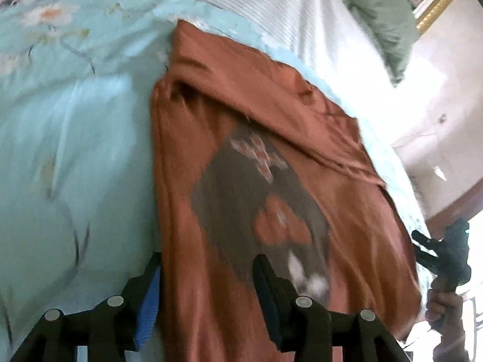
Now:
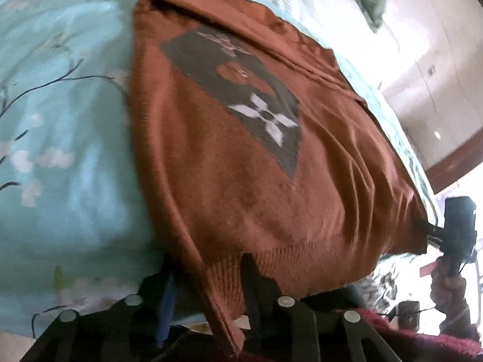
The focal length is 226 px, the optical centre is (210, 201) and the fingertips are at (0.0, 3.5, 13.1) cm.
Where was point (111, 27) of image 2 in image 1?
[121, 136]
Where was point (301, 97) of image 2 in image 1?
[331, 214]
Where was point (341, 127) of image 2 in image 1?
[364, 242]
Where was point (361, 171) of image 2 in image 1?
[375, 298]
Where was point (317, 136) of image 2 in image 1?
[342, 279]
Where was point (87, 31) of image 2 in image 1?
[89, 152]
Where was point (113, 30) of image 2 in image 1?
[124, 145]
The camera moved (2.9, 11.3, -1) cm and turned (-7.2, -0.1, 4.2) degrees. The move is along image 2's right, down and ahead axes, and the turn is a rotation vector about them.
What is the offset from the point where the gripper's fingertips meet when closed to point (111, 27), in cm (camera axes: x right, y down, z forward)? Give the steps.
Same point in image 1: (121, 136)
Lens distortion: too large to triangulate
Depth ≈ 15.6 cm
Right of the camera ≈ -9.7 cm
Down from the camera ≈ -17.2 cm
Offset = (right, down, depth) - fingertips = (-9.7, -17.2, 15.6) - (0.0, 3.5, 13.1) = (-9.7, -20.7, 2.5) cm
Between the fingers? no
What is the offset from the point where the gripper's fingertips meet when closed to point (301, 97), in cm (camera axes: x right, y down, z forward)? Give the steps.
Same point in image 1: (331, 214)
Lens distortion: too large to triangulate
Depth ≈ 25.7 cm
Right of the camera ≈ 12.1 cm
Down from the camera ≈ -13.8 cm
Offset = (right, down, depth) - fingertips = (12.1, -13.8, 25.7) - (0.0, 3.5, 13.1) = (12.1, -17.3, 12.6) cm
Between the fingers? no
